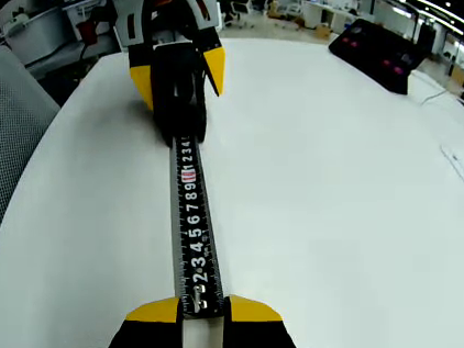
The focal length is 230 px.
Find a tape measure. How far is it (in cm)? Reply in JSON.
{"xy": [199, 290], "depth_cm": 11.9}
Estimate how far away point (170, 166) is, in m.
0.194
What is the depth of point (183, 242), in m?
0.142
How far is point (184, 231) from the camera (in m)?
0.146
